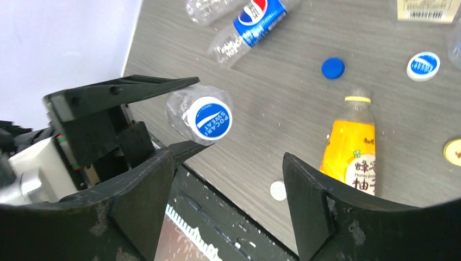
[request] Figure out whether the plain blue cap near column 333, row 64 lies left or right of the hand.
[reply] right
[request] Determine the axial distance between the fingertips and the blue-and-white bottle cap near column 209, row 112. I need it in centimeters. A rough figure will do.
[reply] about 3 cm
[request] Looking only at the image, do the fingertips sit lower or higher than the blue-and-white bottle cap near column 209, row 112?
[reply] lower
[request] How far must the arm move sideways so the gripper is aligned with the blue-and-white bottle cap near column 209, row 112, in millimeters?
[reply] 13 mm left
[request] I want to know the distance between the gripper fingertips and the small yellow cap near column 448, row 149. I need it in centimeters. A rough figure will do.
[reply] about 27 cm
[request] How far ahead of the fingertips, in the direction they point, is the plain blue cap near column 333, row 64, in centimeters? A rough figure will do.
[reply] about 20 cm
